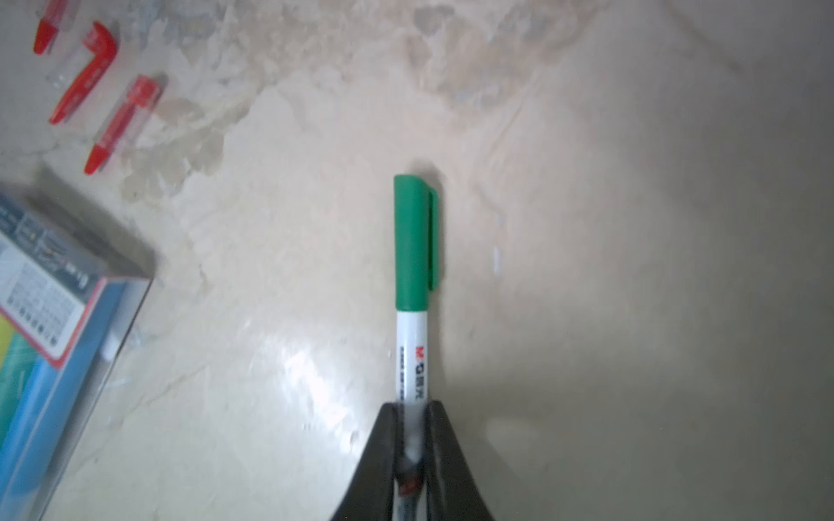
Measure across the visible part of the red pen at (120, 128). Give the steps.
True size ≈ 5.1 cm
Opposite edges: (92, 173), (153, 79)
Apparent size = √((153 - 92)² + (173 - 79)²) = 112 px
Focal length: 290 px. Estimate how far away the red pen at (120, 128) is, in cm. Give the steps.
Depth = focal length · true size / apparent size = 290 · 5.1 / 112 = 13.2 cm
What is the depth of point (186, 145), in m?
0.131
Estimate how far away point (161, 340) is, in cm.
12.5
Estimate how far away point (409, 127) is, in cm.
11.0
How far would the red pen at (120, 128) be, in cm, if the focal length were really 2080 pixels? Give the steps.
Depth = focal length · true size / apparent size = 2080 · 5.1 / 112 = 94.7 cm
